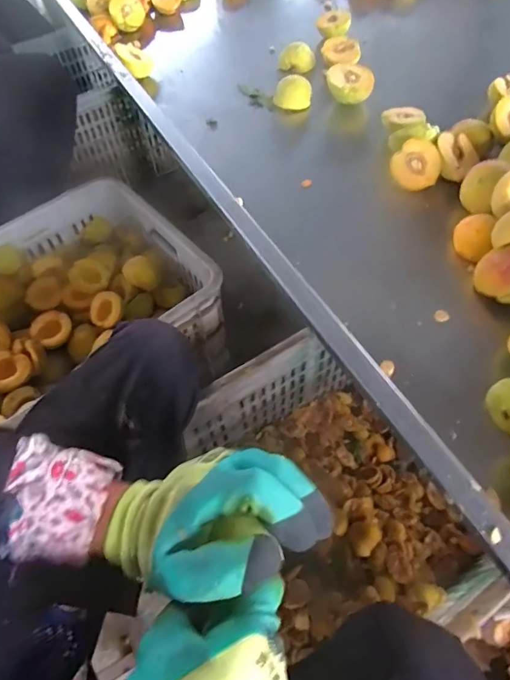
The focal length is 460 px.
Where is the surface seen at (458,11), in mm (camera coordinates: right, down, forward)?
(401, -648, 881)

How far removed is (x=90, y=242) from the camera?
877 millimetres

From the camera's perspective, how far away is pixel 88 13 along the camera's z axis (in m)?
0.898

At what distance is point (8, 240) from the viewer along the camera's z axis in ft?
2.596

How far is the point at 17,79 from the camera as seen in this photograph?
0.855 metres

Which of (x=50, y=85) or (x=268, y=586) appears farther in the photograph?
(x=50, y=85)

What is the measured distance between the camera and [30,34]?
3.924ft

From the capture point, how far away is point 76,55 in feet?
4.048

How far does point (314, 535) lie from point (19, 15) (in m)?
1.456

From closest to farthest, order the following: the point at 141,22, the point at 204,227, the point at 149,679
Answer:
the point at 149,679
the point at 141,22
the point at 204,227

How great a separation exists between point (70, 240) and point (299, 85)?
0.499 meters

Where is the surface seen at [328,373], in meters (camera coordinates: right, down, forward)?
(0.121, 0.054, 0.754)

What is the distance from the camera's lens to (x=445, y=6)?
2.900 ft

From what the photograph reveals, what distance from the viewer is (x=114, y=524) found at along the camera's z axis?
1.014 feet

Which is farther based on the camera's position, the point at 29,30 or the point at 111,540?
the point at 29,30

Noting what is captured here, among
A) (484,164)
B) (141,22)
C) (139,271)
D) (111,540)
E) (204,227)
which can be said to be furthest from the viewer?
(204,227)

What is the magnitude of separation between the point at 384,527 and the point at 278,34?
921 mm

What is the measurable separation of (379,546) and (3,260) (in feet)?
2.499

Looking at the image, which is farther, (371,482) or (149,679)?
(371,482)

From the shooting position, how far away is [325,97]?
0.723 meters

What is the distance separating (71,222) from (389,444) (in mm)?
693

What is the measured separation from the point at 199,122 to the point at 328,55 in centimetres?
26.0

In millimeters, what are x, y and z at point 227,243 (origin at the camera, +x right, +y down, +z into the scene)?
(-69, -244, 1146)
